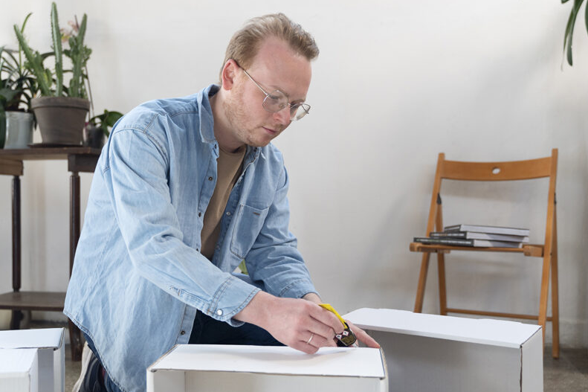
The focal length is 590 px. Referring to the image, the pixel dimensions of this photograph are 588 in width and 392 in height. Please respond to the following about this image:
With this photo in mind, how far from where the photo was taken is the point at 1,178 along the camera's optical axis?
251 centimetres

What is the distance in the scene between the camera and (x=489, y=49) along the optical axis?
2311mm

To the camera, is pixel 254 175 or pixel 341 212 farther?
pixel 341 212

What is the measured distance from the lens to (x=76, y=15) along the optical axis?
2.46m

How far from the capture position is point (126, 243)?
95 cm

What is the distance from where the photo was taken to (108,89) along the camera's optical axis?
2.46 m

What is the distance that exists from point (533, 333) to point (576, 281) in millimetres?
1420

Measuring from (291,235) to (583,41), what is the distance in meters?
1.54

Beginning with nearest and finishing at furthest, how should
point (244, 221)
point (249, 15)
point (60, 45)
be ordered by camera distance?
1. point (244, 221)
2. point (60, 45)
3. point (249, 15)

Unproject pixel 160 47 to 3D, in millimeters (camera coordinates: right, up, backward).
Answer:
(-555, 619, -2457)

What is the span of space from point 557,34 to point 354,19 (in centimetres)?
77

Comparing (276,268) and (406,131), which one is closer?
(276,268)

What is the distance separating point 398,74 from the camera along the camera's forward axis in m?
2.37

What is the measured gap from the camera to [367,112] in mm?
2380

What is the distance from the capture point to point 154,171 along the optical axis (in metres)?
1.03

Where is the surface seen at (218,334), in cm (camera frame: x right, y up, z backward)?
(-16, -29, -125)

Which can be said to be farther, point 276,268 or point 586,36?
point 586,36

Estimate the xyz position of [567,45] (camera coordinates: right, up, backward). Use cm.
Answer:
(94, 52, -207)

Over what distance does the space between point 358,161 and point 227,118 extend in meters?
1.28

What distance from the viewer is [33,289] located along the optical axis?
2.48m

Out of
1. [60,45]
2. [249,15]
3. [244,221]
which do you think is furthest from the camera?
[249,15]

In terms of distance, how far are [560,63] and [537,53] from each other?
95mm

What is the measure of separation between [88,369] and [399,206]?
140 cm
